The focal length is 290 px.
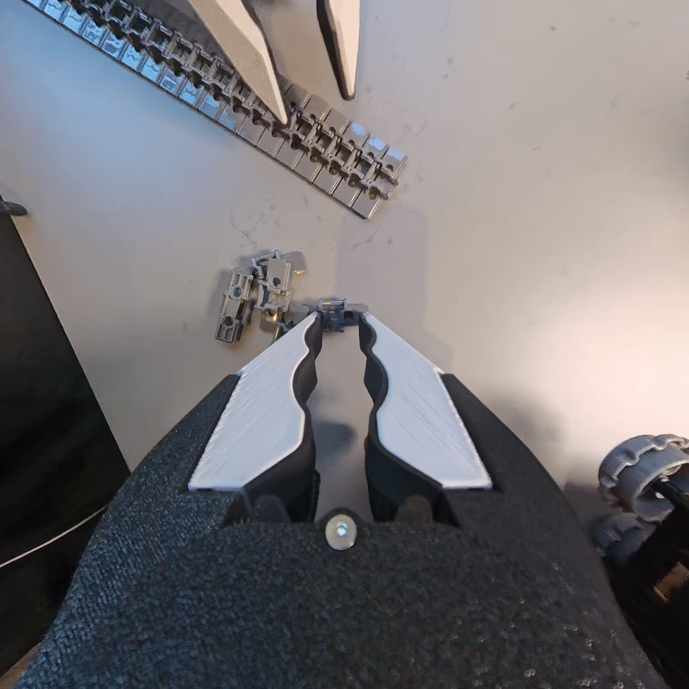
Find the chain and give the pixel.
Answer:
[335, 156]

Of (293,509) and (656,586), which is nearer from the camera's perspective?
(656,586)

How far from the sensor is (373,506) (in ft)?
0.53

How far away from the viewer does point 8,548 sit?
0.600 feet

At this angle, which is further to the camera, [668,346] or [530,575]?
[668,346]

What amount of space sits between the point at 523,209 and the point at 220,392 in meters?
0.17

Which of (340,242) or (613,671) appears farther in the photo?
(340,242)

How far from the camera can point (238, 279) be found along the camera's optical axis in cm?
15.6

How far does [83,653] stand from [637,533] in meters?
0.20

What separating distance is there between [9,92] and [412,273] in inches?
9.49

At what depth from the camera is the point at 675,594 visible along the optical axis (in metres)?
0.10

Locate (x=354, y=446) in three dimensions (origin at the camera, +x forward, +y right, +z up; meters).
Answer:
(0.162, 0.005, -0.057)

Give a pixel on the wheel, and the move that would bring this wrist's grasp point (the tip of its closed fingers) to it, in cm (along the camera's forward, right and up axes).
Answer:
[645,469], offset (-4.2, 11.5, -6.2)

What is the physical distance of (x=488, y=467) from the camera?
0.07 metres

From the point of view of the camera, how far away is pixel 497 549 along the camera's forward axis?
1.94 inches

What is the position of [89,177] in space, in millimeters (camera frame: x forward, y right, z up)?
(159, -141, 92)

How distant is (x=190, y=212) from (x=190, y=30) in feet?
0.30

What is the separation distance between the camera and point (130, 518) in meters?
0.06

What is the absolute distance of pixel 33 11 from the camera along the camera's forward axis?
0.15m
